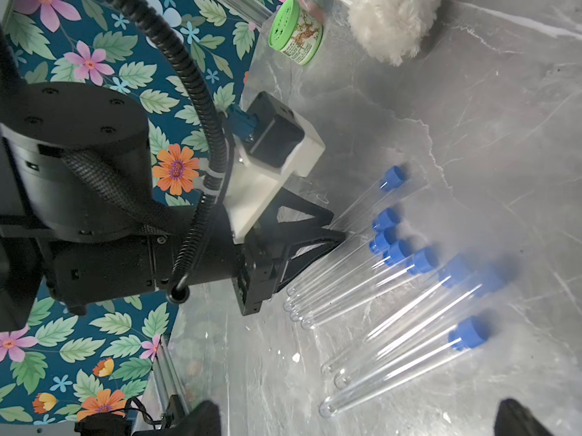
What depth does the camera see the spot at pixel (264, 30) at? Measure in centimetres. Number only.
76.0
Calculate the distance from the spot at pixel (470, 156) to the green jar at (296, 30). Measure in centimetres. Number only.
33.5
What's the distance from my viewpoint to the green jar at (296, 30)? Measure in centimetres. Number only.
45.4
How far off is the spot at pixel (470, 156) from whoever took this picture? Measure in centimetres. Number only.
20.9
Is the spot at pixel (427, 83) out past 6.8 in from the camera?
yes
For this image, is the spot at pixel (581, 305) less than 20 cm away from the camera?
yes
